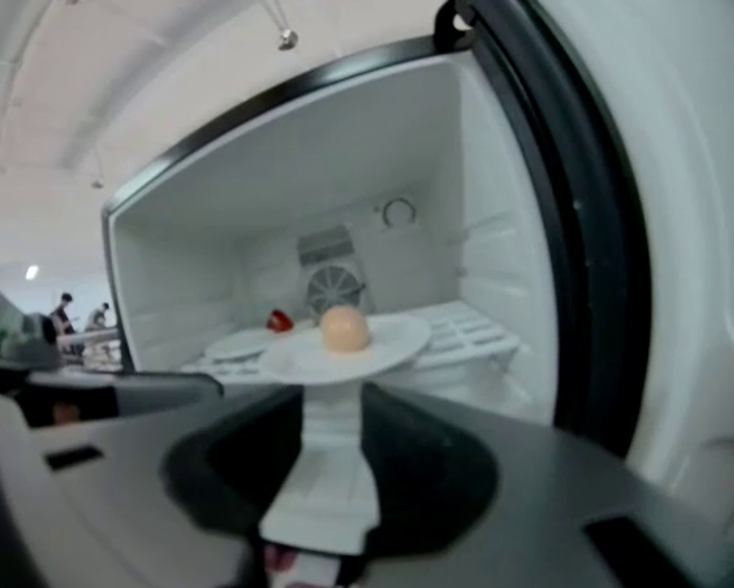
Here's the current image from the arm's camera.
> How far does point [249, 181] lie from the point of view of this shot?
Roughly 19.2cm
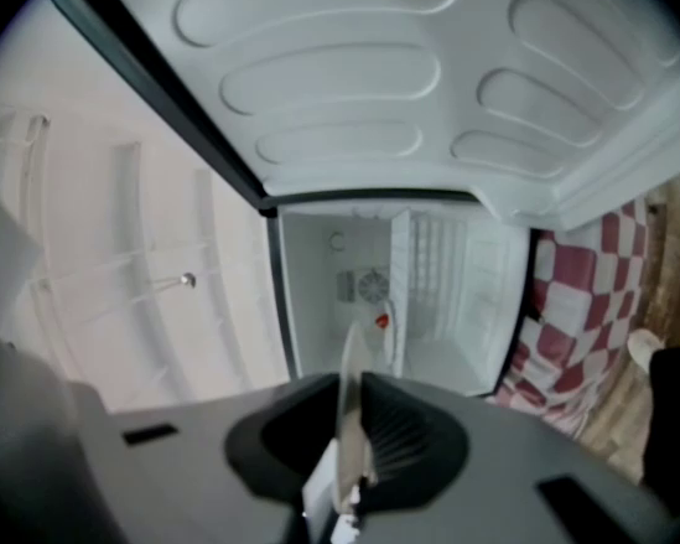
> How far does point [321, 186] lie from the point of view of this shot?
Roughly 18.6cm
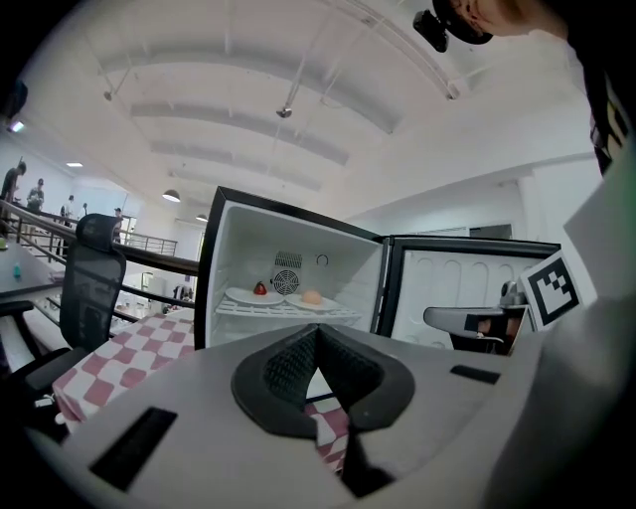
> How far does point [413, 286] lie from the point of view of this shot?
Roughly 30.5cm
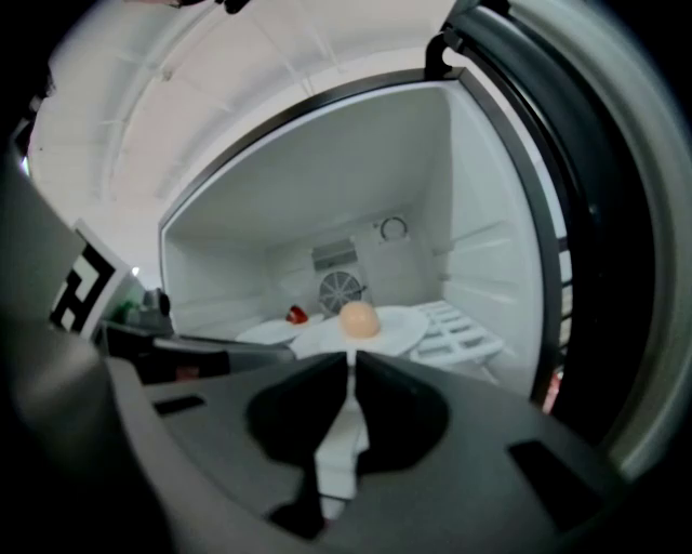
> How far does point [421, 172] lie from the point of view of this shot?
Roughly 16.2cm
